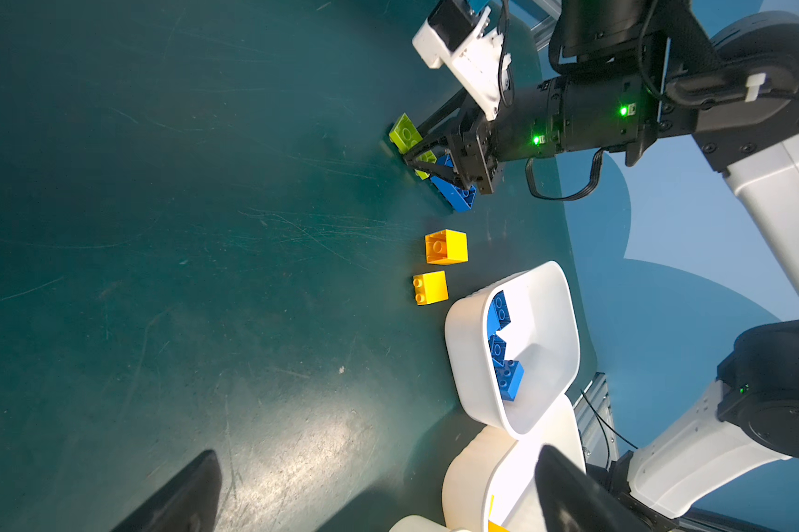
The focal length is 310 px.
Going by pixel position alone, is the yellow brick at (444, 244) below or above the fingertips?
above
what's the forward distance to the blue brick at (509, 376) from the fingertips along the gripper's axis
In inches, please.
9.4 inches
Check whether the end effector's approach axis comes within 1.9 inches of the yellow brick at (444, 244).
no
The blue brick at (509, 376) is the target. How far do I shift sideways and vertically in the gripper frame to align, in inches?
6.7 inches right and 7.6 inches down
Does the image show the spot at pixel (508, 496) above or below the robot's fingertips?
below
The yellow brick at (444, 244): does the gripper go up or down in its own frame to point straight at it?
down
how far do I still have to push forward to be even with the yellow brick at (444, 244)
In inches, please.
10.5 inches
